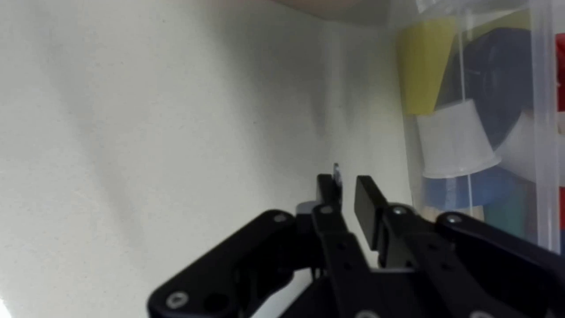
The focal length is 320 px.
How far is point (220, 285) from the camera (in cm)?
8.8
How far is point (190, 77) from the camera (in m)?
0.191
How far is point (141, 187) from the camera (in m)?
0.188
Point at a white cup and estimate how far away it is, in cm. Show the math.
Location: (457, 151)
Edges: (444, 106), (464, 175)
Size in the image = sqrt((464 - 444)^2 + (175 - 106)^2) = 72 px
True size: about 4.6 cm
Distance from the camera = focal length * true size / size in the image = 320 * 4.6 / 72 = 20.4 cm
